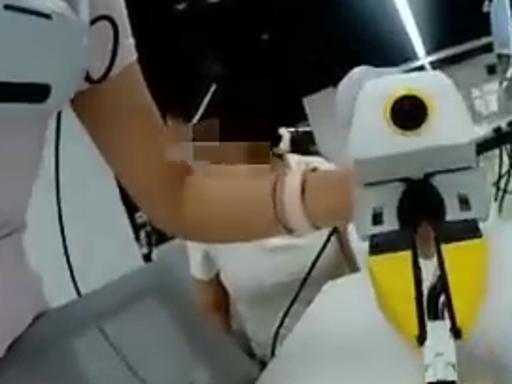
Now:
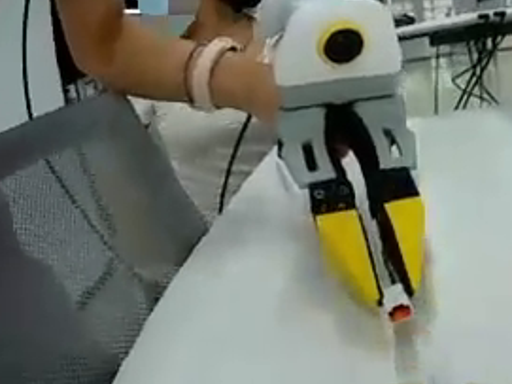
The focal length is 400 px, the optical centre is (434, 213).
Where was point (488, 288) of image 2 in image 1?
out of view
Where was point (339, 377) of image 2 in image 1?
out of view
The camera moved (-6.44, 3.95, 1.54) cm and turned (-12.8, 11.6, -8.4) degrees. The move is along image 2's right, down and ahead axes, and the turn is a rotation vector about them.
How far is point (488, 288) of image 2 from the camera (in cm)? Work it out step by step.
Match in image 1: out of view, so can't triangulate
Estimated depth ≈ 21.7 cm
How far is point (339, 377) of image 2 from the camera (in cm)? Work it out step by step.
Match in image 1: out of view, so can't triangulate
Estimated depth ≈ 16.9 cm
